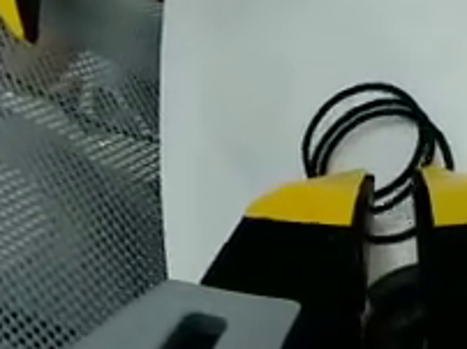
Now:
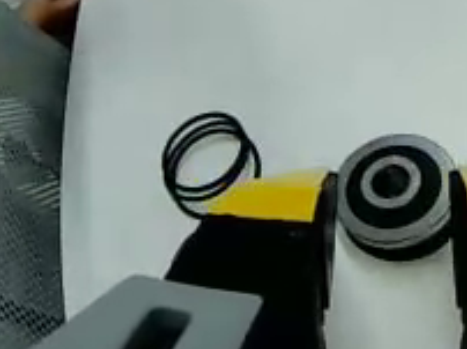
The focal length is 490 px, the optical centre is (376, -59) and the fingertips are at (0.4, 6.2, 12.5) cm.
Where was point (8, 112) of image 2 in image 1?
[95, 65]
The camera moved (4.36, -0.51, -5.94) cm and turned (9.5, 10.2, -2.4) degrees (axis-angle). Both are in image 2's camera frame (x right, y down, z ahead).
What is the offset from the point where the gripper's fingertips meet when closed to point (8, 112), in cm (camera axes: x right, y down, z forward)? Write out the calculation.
Same point in image 1: (95, 65)
Lens distortion: too large to triangulate
Estimated depth ≈ 21.3 cm
Right of the camera ≈ -21.5 cm
Down from the camera ≈ 10.0 cm
From the fingertips = (right, down, depth) - fingertips = (-21.5, 10.0, 21.3) - (0.4, 6.2, 12.5) = (-21.9, 3.8, 8.8) cm
Is that point where the fingertips would close? no
